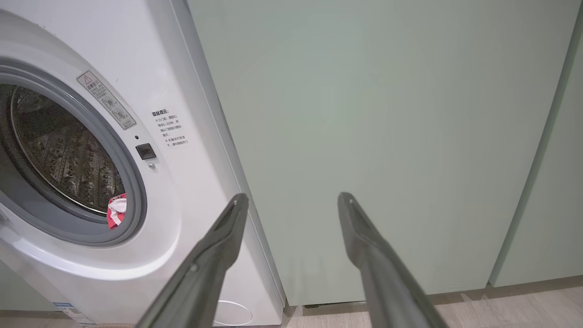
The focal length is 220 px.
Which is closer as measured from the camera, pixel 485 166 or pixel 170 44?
pixel 170 44

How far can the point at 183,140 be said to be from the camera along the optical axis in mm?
299

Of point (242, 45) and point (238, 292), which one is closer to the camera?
point (242, 45)

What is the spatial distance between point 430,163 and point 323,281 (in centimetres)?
30.5

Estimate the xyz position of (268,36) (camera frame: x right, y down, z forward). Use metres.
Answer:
(-0.028, -0.166, 0.248)

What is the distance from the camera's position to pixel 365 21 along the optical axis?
238 mm

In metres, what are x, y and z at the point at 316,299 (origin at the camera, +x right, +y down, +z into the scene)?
(0.053, 0.261, 0.498)

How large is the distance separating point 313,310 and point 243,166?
0.47 meters

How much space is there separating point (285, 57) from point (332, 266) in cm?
37.2

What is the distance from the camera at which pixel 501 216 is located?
368 millimetres

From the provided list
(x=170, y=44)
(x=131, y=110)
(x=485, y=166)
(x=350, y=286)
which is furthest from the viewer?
(x=350, y=286)

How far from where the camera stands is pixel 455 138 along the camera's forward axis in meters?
0.30

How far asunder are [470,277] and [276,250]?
0.41m

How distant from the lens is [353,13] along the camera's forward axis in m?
0.23

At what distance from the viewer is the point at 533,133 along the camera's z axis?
29.4 cm

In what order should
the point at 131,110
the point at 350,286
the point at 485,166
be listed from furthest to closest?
the point at 350,286 → the point at 485,166 → the point at 131,110

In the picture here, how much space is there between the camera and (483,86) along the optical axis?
0.27m

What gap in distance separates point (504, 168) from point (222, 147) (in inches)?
16.54

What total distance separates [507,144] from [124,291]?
782 mm

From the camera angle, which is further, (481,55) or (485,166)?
(485,166)

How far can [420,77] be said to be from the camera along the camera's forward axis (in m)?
0.27

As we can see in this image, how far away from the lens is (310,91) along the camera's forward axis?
27.6cm

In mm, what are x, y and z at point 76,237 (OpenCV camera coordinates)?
(-452, 112, 446)
